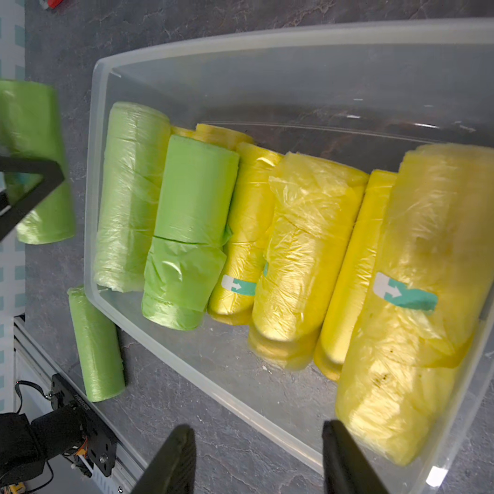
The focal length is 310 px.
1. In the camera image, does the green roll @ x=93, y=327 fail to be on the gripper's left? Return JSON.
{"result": "no"}
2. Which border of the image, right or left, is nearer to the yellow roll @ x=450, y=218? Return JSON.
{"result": "right"}
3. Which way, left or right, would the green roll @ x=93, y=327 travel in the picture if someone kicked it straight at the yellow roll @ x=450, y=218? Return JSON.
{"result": "right"}
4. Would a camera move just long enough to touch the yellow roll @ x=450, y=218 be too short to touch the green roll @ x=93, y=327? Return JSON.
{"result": "yes"}
